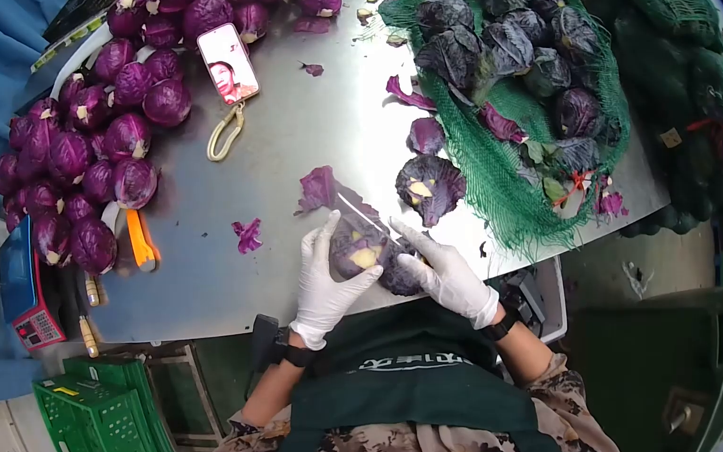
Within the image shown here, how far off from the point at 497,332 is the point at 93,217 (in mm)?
682

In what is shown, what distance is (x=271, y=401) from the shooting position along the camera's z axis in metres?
0.307

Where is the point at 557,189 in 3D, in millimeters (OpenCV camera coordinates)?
(367, -69, 450)

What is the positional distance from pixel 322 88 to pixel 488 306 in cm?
44.9

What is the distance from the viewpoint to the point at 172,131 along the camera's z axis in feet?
1.534

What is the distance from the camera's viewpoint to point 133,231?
41.1cm

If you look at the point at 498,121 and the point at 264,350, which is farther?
the point at 498,121

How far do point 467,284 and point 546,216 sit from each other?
0.235m

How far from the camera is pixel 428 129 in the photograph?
46.9 cm

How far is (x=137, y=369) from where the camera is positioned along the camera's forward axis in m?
0.618

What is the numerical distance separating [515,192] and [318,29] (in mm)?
502

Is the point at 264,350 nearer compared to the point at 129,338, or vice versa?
the point at 264,350

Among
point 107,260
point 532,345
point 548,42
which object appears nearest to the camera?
point 532,345

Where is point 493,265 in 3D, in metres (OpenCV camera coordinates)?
(0.221, 0.065, 0.444)

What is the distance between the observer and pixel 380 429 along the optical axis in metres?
0.198

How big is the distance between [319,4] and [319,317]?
57.6 cm

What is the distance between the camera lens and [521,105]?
477 millimetres

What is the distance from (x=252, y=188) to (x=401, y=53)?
387mm

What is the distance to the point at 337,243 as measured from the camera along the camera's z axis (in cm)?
35.7

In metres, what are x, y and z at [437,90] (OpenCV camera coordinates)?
(0.134, -0.235, 0.454)

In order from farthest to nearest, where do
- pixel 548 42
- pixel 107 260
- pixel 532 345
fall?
pixel 548 42
pixel 107 260
pixel 532 345

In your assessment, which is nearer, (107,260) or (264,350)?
(264,350)

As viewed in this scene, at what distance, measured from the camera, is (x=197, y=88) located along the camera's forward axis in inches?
19.67
